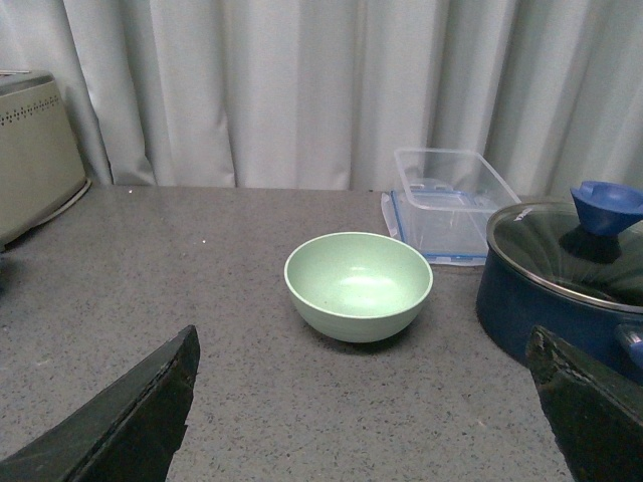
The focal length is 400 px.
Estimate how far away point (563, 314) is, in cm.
30.7
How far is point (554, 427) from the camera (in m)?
0.090
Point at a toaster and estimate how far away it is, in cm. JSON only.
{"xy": [43, 178], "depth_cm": 58.0}
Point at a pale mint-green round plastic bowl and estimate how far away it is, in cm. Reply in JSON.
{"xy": [358, 285], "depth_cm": 43.5}
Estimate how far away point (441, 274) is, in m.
0.485
